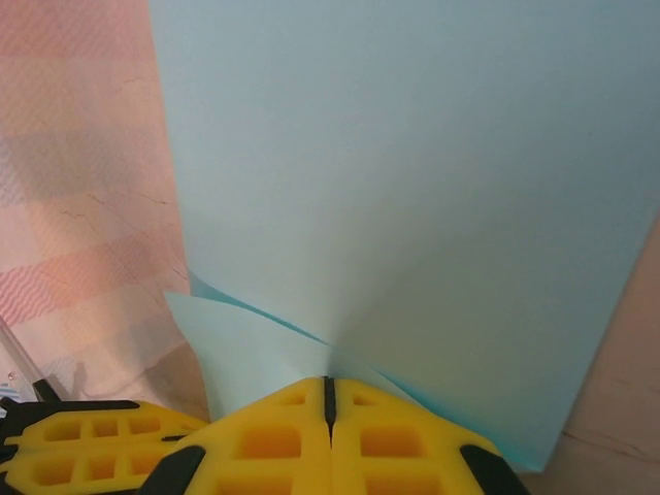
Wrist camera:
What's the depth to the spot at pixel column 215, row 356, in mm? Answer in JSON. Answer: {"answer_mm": 130}
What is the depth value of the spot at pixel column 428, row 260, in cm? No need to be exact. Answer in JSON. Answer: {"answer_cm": 7}
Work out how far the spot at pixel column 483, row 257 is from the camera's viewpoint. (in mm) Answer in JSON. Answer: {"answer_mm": 61}
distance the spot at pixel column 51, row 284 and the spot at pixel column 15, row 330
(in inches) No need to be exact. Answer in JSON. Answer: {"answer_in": 9}
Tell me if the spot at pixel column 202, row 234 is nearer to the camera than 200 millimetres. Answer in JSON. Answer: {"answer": true}
